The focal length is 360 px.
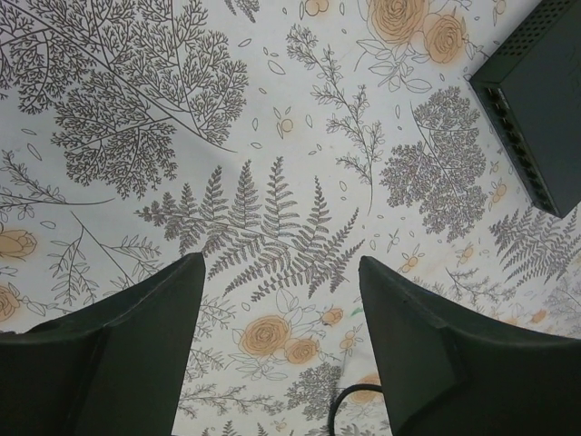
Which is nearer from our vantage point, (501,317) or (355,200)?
(355,200)

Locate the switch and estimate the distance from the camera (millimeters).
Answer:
(536,100), 233 millimeters

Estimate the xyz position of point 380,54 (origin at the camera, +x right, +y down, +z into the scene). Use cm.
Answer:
(5.8, -9.9, 21.0)

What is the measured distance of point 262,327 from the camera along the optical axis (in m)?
0.269

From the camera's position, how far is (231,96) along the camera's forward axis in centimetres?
19.2

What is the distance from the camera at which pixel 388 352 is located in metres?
0.109

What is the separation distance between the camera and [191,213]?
8.34 inches

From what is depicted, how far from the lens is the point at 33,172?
17.5 centimetres

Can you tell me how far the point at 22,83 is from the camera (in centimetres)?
15.9

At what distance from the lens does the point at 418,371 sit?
85 mm

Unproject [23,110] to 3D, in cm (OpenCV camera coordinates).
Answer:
(-12.1, -5.1, 16.3)

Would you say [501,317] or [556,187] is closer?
[556,187]

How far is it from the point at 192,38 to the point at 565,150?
27.3 cm

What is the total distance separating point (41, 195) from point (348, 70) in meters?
0.180

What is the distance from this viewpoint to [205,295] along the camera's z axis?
239 mm

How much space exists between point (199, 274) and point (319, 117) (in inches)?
4.79

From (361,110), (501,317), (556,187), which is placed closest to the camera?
(361,110)

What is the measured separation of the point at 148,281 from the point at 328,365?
245mm
